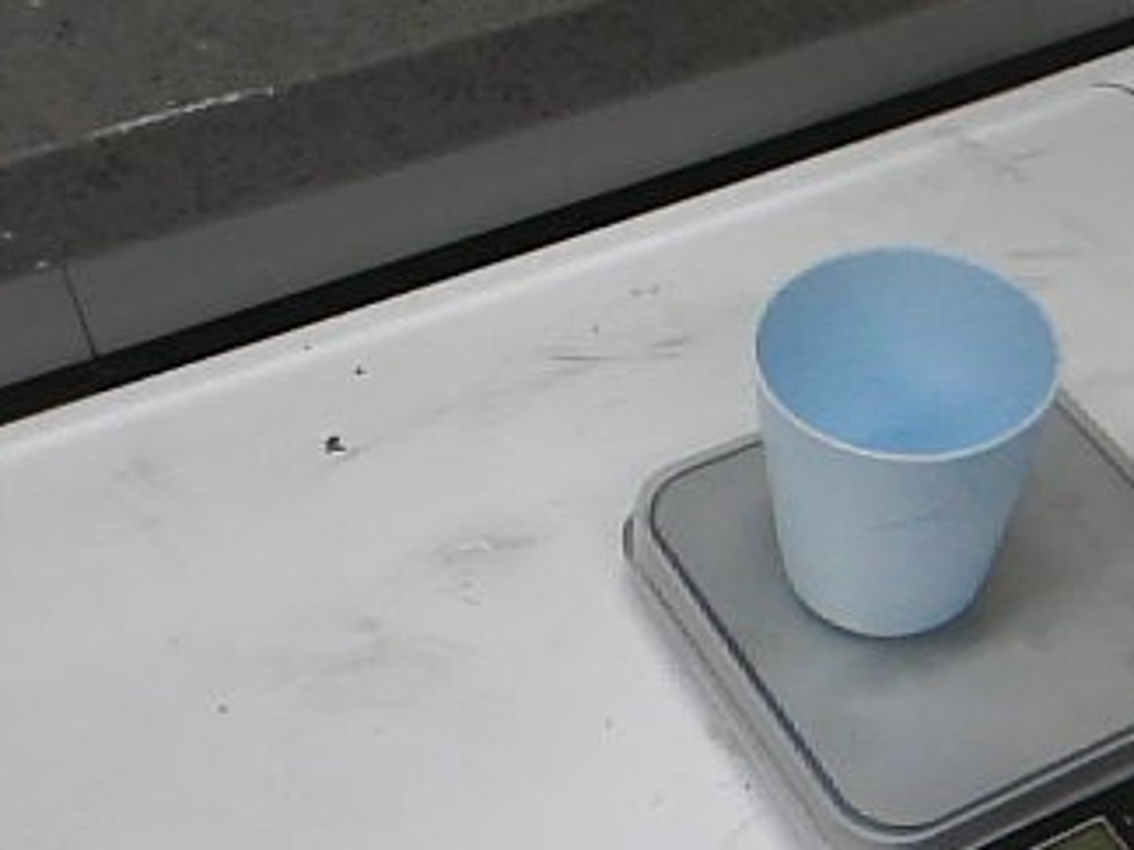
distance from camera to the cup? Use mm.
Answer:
453 millimeters
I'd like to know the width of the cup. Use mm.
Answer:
65 millimeters
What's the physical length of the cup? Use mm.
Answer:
100 millimeters
